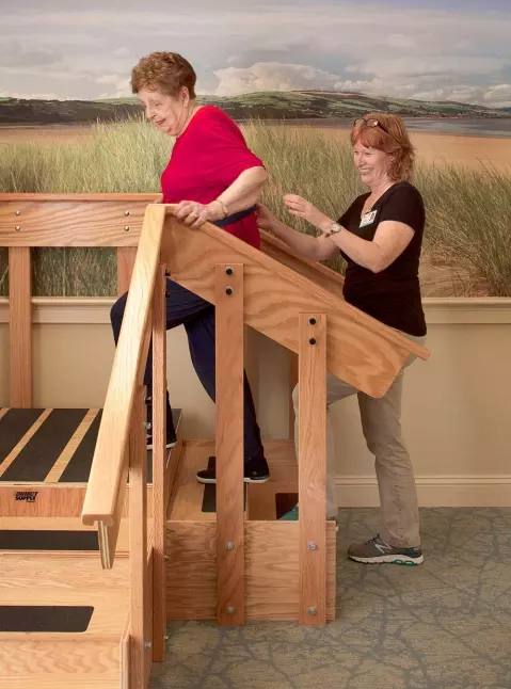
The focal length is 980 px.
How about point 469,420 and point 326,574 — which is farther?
point 469,420

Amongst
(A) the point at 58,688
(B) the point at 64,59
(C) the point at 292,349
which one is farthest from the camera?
(B) the point at 64,59

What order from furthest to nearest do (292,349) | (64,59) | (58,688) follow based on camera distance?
(64,59), (292,349), (58,688)

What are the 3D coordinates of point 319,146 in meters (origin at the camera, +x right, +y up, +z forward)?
(0.25, 0.77, 3.82)

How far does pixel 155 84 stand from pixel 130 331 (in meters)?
1.12

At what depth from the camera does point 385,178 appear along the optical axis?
122 inches

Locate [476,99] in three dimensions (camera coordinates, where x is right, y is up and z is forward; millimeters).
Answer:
(867, 961, 3855)

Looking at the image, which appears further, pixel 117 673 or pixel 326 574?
pixel 326 574

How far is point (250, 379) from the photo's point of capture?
153 inches

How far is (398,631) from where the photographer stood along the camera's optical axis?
9.16ft

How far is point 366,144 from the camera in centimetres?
306

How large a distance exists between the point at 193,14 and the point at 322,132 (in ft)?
2.18

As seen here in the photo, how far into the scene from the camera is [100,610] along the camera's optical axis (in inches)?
89.1

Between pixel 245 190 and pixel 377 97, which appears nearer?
pixel 245 190

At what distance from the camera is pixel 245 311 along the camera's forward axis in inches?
108

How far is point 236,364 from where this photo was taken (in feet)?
9.06

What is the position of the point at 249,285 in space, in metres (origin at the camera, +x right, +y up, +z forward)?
(-0.02, 0.16, 2.72)

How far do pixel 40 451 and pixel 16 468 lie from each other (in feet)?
0.61

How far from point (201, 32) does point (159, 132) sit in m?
0.41

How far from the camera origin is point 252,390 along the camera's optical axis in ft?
12.8

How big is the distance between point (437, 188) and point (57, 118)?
151cm

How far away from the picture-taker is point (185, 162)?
9.61ft

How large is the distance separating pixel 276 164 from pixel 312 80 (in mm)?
351
